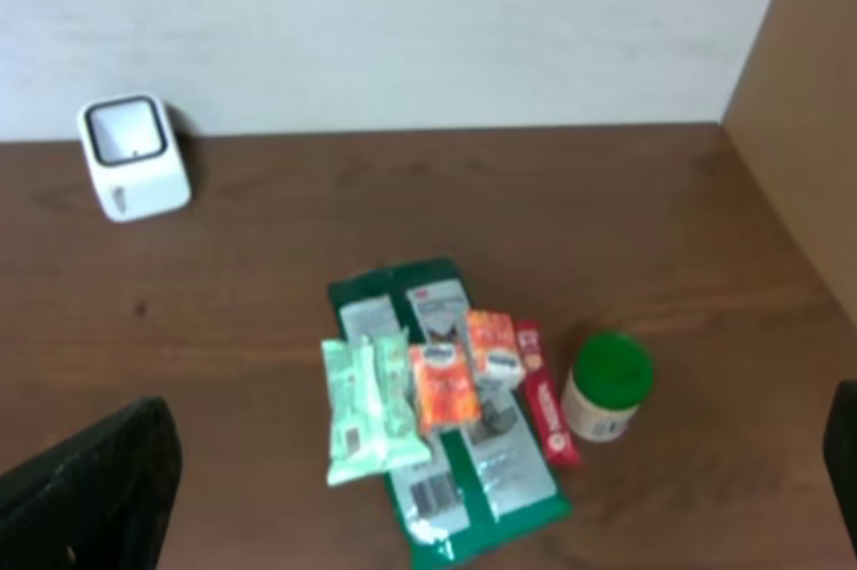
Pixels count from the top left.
Operator: Based on this photo, what's the distance between the pale green wipes packet at (361, 444) and the dark green package at (476, 497)?
(A) 5.9 in
(B) 4.1 in
(C) 8.3 in
Robot: B
Operator: From this vantage point, how far off is the small orange packet at (448, 408)?
(A) 21.7 in
(B) 47.2 in
(C) 102.8 in
Robot: A
Operator: What's the grasp width for the small orange packet at (448, 408)?
(A) 2.0 in
(B) 18.8 in
(C) 8.8 in
(D) 4.2 in
Robot: A
Operator: Report the longest visible dimension of the small orange packet at (448, 408).
(A) 1.3 in
(B) 0.6 in
(C) 6.0 in
(D) 2.8 in
Robot: D
Operator: What depth does the camera see the dark green package at?
(A) 20.8 in
(B) 10.8 in
Robot: A
